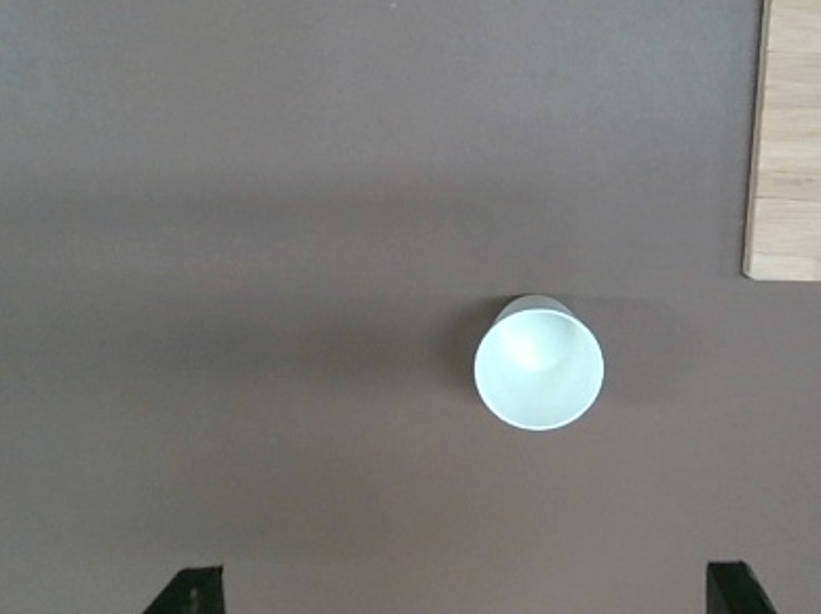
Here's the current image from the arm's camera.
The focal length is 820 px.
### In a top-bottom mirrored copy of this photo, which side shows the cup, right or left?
right

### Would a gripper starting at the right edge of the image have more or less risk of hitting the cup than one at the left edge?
more

